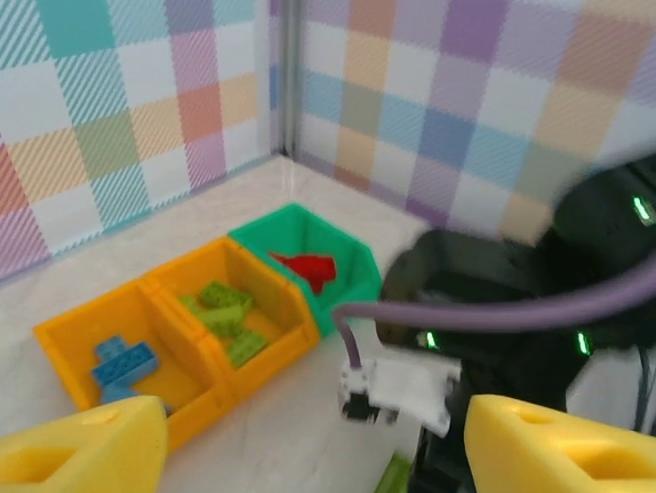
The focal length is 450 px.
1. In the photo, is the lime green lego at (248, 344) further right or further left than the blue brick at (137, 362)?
Right.
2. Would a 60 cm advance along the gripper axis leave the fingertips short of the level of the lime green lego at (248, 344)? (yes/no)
No.
